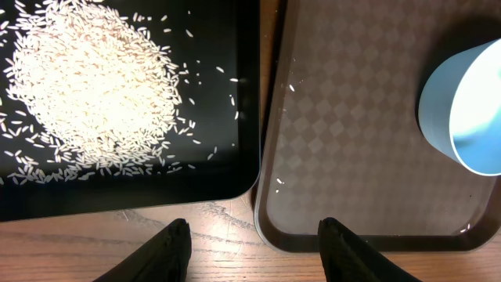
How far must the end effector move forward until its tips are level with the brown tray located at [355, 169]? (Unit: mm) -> about 144 mm
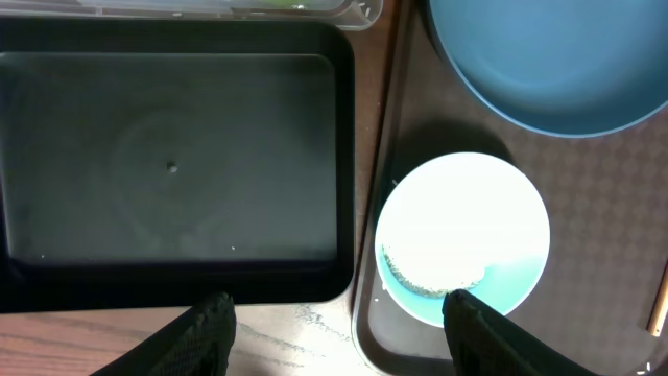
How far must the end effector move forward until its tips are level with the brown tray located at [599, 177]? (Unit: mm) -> about 184 mm
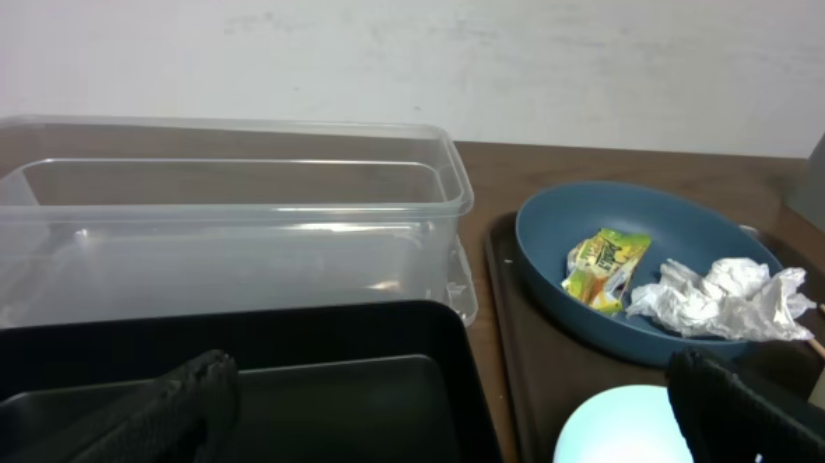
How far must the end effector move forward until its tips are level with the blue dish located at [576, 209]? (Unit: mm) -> about 311 mm
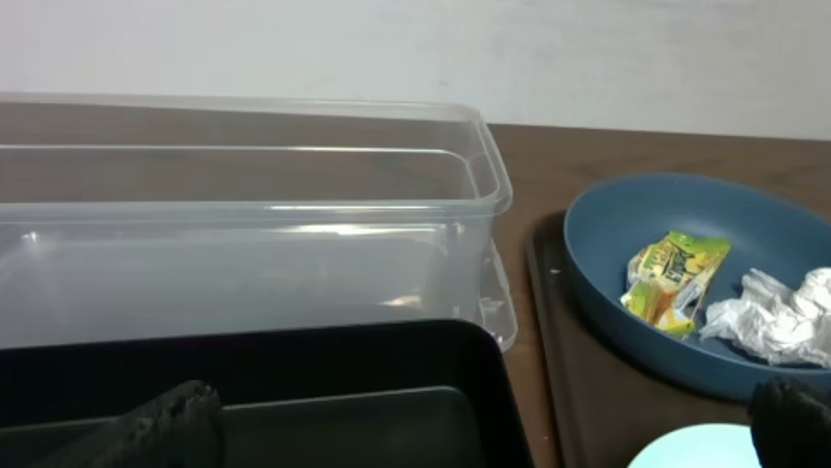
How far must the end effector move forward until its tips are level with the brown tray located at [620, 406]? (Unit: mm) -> about 154 mm
